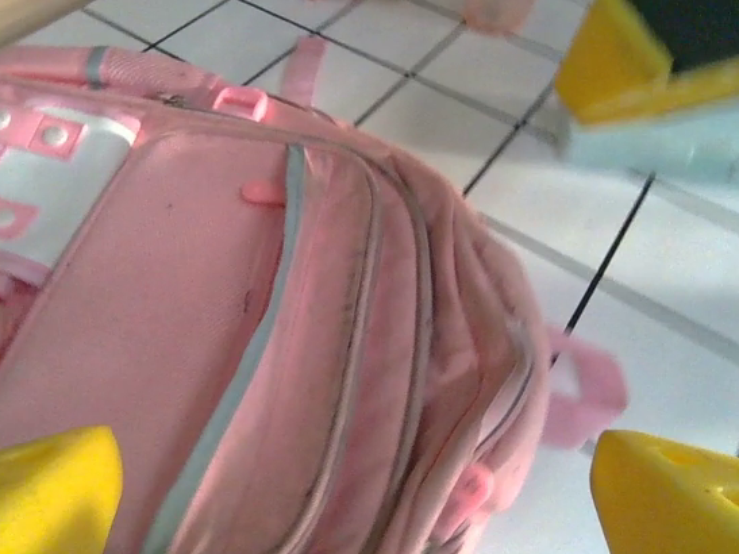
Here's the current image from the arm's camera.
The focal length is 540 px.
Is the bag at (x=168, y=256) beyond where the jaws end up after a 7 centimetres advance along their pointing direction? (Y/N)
Y.
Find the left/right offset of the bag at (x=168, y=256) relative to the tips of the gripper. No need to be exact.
My estimate is 4 inches to the left.
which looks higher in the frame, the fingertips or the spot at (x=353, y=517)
In the frame, the fingertips appear higher than the spot at (x=353, y=517).
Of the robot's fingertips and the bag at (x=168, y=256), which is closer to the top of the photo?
The bag at (x=168, y=256) is closer to the top edge than the robot's fingertips.
